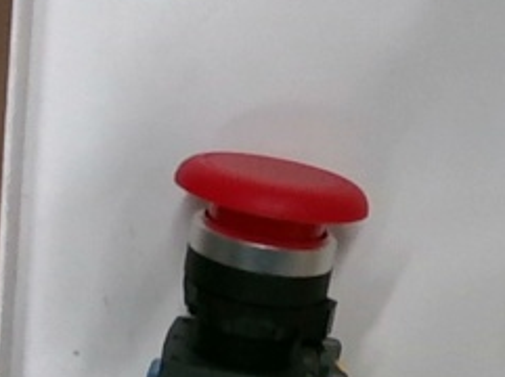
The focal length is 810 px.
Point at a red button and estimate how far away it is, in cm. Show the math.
Pixel: (269, 200)
Endpoints: (180, 186), (364, 216)
Size in pixels = sqrt((364 - 180)**2 + (216 - 186)**2) = 186 px
Physical size ~ 3.6 cm
Depth = focal length * physical size / size in pixels = 810 * 3.6 / 186 = 15.7 cm
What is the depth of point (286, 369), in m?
0.158
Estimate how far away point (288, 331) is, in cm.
15.6
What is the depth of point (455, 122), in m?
0.181
